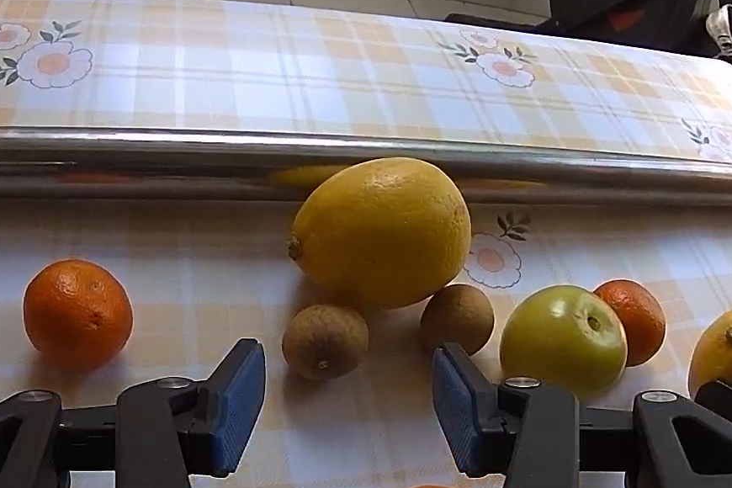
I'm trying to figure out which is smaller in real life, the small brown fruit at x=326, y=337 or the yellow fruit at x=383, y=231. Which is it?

the small brown fruit

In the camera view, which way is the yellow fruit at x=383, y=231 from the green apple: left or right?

left

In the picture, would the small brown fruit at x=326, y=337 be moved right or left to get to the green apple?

right

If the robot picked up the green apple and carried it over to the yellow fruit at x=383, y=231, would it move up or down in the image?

up

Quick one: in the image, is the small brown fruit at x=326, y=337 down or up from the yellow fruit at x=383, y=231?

down

